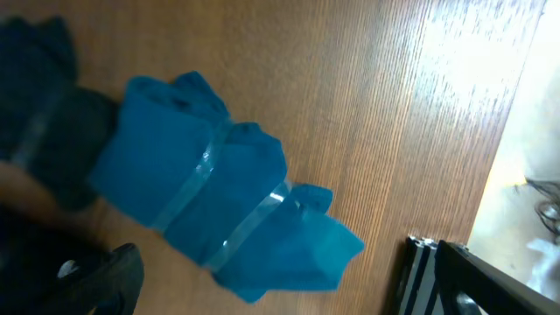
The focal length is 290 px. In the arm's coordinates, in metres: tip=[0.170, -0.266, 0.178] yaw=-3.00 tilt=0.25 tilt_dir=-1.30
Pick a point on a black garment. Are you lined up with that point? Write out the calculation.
Black garment: pixel (57, 115)
Going straight down, the gripper lands at: (285, 158)
Error right in the picture ≈ -0.220 m
Error up in the picture ≈ 0.042 m
Picture right, in the arm's axes = (cos(yaw), sin(yaw)) = (cos(-3.00), sin(-3.00)) = (-0.990, -0.141)
Picture up, in the arm's axes = (-sin(yaw), cos(yaw)) = (0.141, -0.990)
Move = error right × picture right + error up × picture up = -0.220 × (-0.990, -0.141) + 0.042 × (0.141, -0.990) = (0.224, -0.011) m
New position = tip + move = (0.170, -0.266) + (0.224, -0.011) = (0.394, -0.277) m
Distance to move = √(0.224² + (-0.011)²) = 0.224 m
Lined up (within 0.02 m)? 0.224 ≥ 0.02, so no
